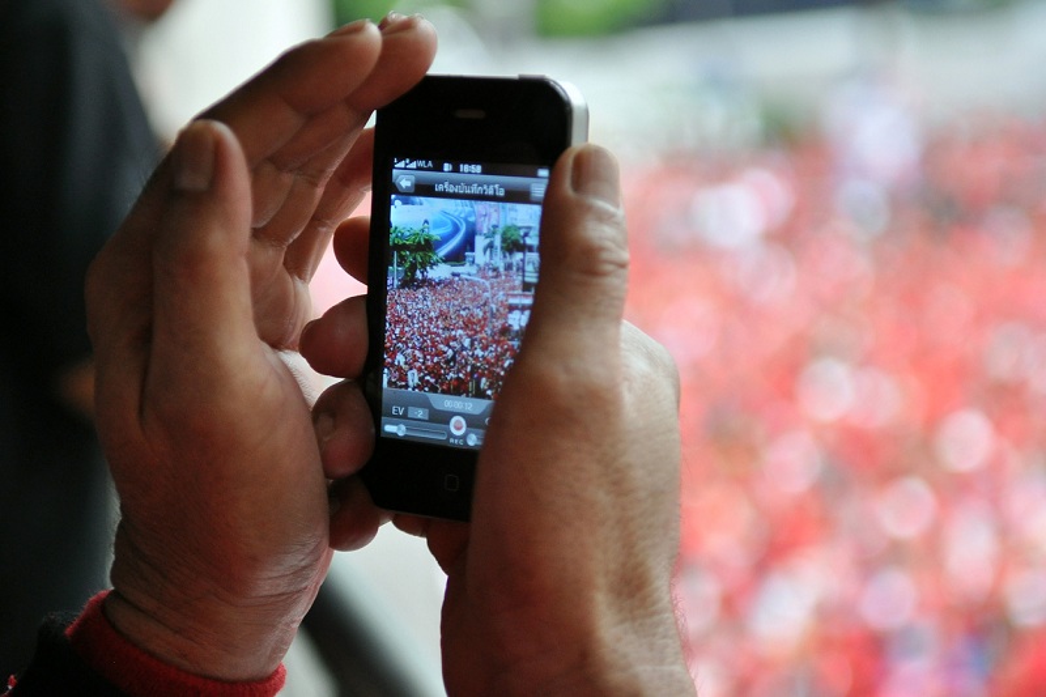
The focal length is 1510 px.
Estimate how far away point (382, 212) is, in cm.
39.8
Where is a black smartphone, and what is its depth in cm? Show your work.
Pixel: (451, 272)
Opposite edges: (408, 511), (487, 80)
Apparent size = √((487 − 408)² + (511 − 80)²) = 438 px
Actual size ≈ 11.4 cm
Distance = focal length × actual size ÷ apparent size = 1510 × 11.4 ÷ 438 = 39.3 cm
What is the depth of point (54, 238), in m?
0.51
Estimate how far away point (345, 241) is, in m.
0.42
